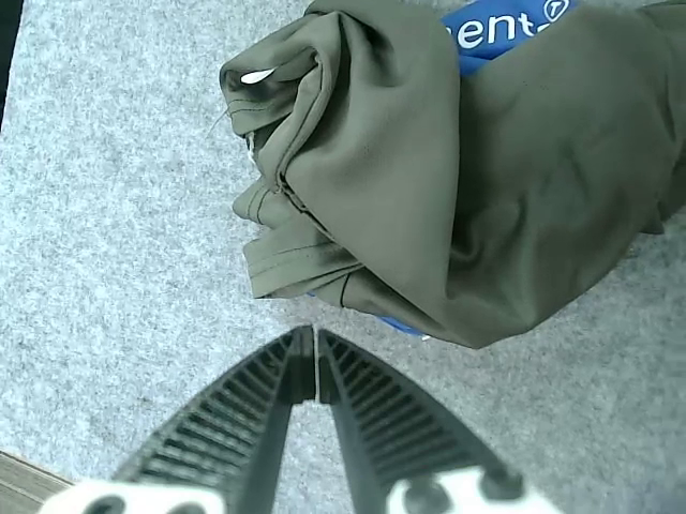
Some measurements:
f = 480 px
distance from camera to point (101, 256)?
approximately 33.2 centimeters
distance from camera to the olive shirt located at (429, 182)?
approximately 18.2 centimeters
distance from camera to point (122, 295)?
approximately 32.9 centimeters
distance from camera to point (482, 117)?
approximately 21.5 centimeters
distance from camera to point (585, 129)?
approximately 20.1 centimeters
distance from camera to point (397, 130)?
approximately 18.3 centimeters
